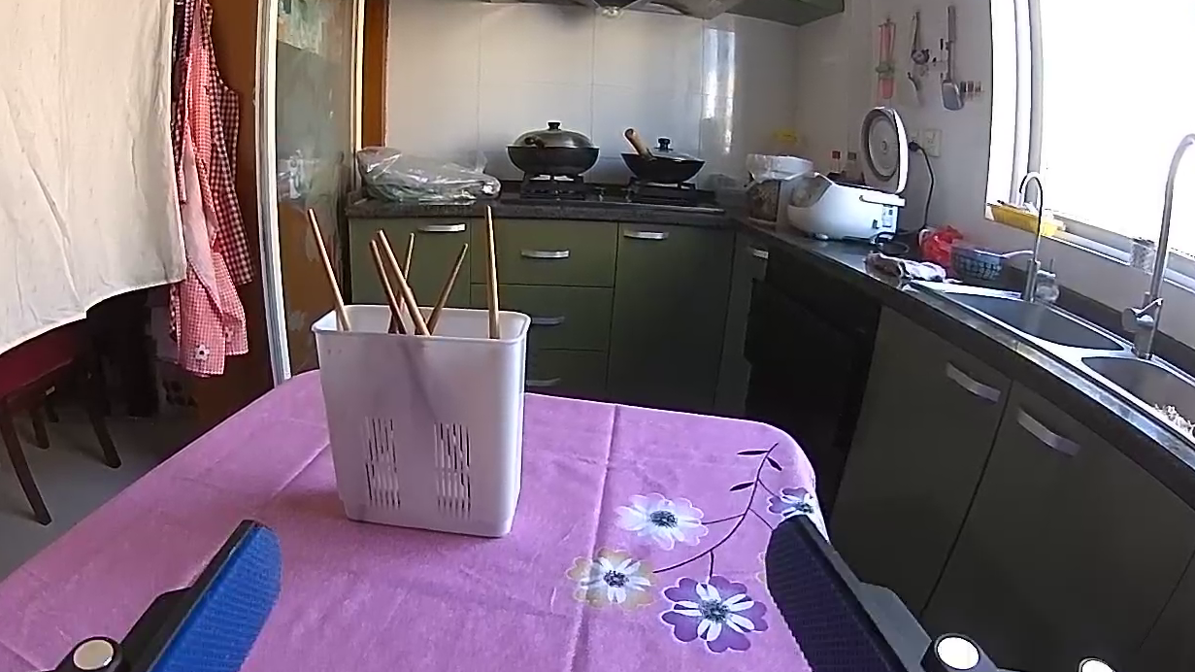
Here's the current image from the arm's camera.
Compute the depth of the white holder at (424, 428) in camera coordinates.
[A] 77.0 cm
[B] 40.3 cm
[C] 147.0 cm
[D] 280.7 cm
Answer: B
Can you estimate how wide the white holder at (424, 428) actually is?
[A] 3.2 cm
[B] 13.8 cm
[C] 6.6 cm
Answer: B
